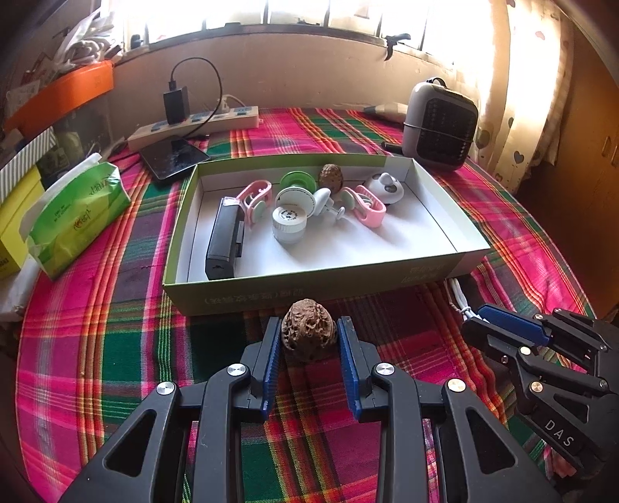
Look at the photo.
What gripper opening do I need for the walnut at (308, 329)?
2.5 cm
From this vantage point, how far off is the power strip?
34.2 cm
